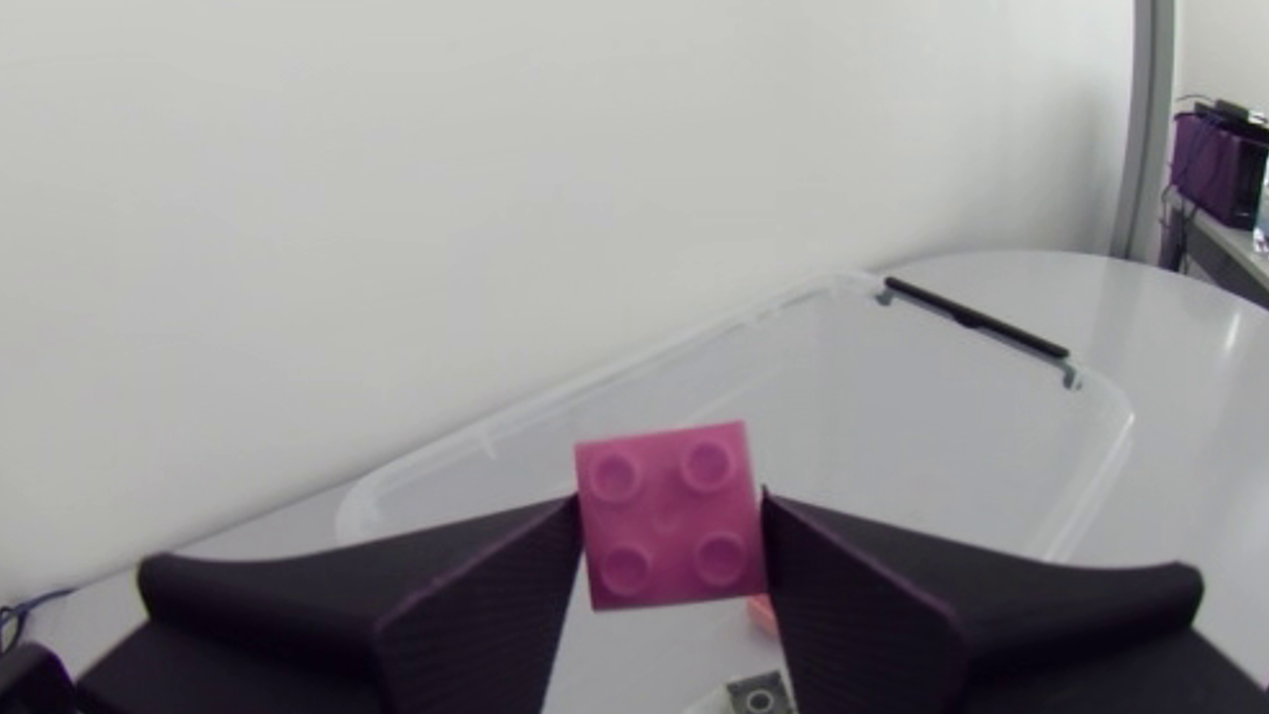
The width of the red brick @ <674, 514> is 3.1 cm.
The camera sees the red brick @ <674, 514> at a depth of 9.9 cm.
